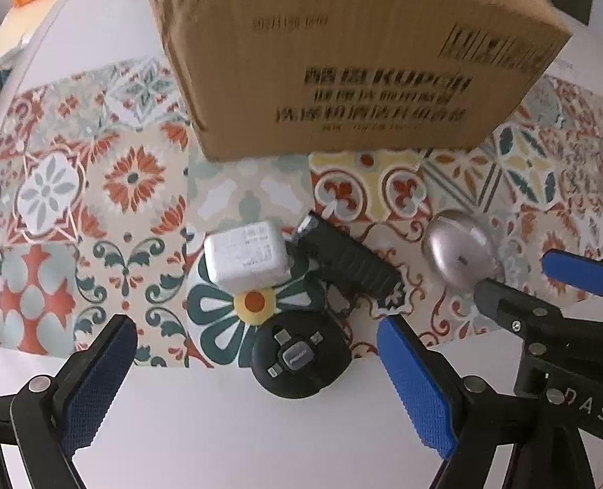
### How far is the white charger near (x=247, y=254) away from the black ribbed adapter near (x=347, y=259)?
A) 4.3 cm
B) 8.7 cm
C) 6.1 cm
C)

### For my depth test, please say which of the open cardboard box near (x=340, y=46) and the round black remote near (x=298, y=358) is the farther object.
A) the open cardboard box
B) the round black remote
B)

### How much distance lies between the round black remote near (x=298, y=358) and the counter near (x=208, y=450), point to point?
A) 0.9 cm
B) 4.3 cm
C) 9.4 cm
D) 2.0 cm
C)

